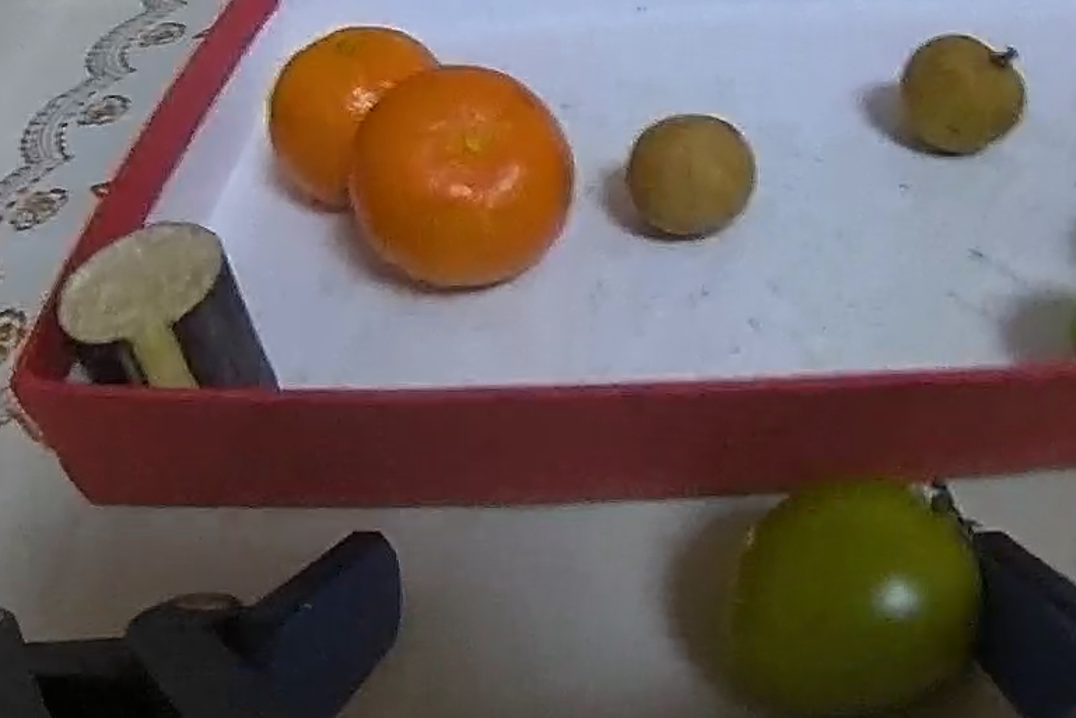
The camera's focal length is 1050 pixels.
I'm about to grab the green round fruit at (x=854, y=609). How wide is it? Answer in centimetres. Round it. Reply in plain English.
Edge to edge, the green round fruit at (x=854, y=609) spans 3 centimetres.
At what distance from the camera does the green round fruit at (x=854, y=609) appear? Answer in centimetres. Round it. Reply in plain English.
The camera is separated from the green round fruit at (x=854, y=609) by 13 centimetres.
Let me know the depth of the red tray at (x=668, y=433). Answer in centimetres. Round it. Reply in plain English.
Relative to the camera, the red tray at (x=668, y=433) sits at a depth of 16 centimetres.
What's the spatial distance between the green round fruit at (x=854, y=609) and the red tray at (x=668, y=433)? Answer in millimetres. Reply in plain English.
The distance from the green round fruit at (x=854, y=609) to the red tray at (x=668, y=433) is 41 millimetres.
